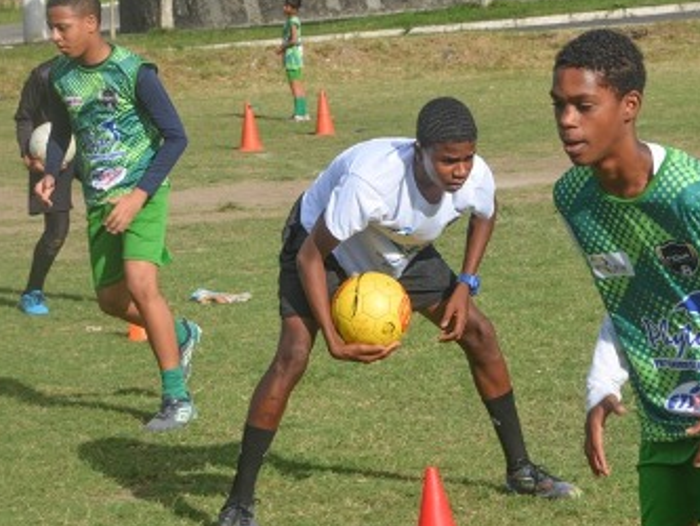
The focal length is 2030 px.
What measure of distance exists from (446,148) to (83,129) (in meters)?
3.49

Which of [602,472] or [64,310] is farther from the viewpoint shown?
[64,310]

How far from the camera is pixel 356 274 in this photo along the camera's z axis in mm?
8252

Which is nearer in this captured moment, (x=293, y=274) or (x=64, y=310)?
(x=293, y=274)

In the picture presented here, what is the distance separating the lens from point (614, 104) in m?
5.66

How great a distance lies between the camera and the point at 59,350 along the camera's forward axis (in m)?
13.4

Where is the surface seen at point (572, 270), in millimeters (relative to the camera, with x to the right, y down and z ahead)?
(1664, 55, 15148)

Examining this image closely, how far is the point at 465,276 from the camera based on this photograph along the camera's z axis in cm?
849

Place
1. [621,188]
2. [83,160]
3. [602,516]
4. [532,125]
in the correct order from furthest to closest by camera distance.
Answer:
[532,125]
[83,160]
[602,516]
[621,188]

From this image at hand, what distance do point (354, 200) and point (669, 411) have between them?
96.9 inches

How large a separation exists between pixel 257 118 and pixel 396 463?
850 inches

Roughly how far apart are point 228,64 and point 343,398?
88.0ft

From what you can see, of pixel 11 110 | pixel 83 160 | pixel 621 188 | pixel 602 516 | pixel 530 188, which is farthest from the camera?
pixel 11 110

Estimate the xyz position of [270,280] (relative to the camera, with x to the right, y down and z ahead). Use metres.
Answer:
(-0.61, 0.14, 15.62)

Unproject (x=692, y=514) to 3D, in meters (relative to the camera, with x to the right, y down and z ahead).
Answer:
(0.99, 0.73, 5.85)

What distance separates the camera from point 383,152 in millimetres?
8073

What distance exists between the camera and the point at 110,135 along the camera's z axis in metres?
10.6

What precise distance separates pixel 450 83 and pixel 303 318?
26.8 meters

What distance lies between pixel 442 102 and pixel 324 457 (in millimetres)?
2553

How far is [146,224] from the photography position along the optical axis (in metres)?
10.6

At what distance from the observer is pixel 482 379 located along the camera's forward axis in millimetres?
8935

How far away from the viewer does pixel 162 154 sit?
1034cm
